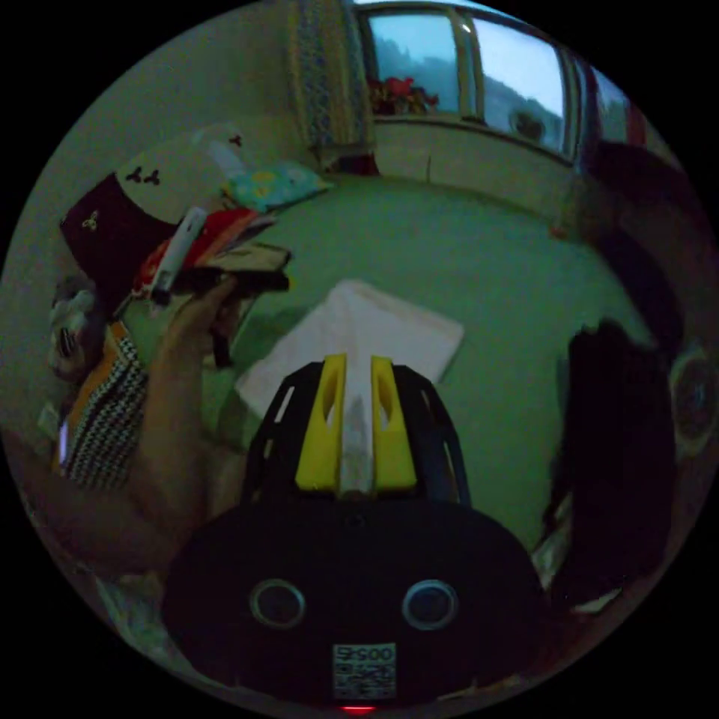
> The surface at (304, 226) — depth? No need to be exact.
0.92 m
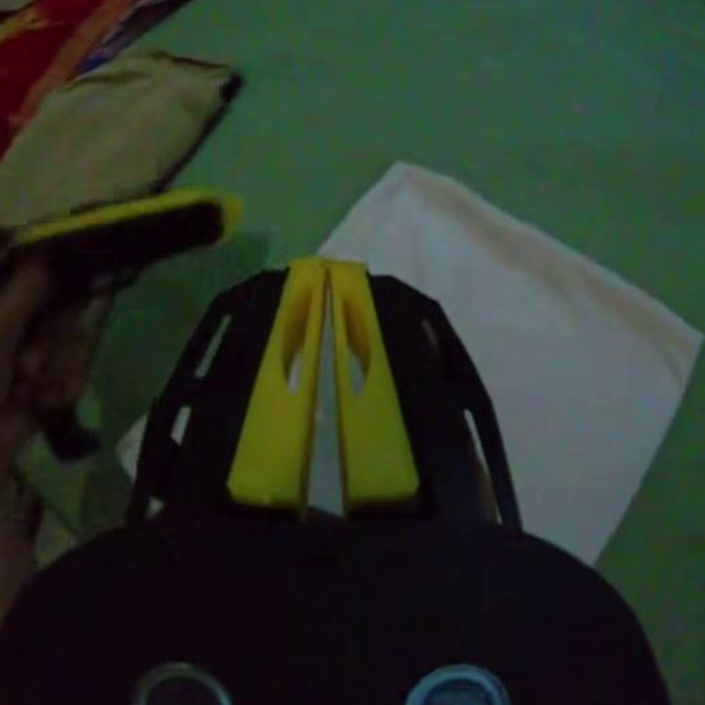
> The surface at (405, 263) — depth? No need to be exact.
0.34 m
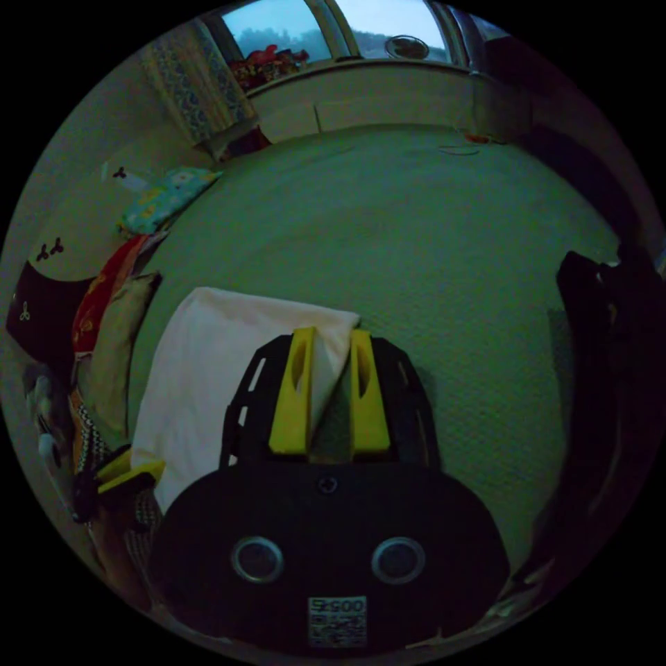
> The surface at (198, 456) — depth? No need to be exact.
0.21 m
